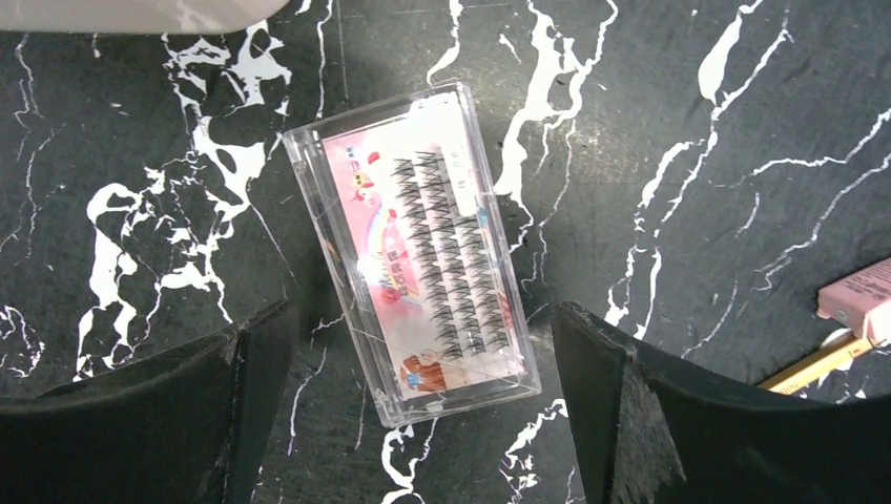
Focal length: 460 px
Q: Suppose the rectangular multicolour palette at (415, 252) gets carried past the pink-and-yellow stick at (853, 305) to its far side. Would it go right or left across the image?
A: right
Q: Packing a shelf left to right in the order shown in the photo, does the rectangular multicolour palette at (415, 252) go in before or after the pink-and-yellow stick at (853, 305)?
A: before
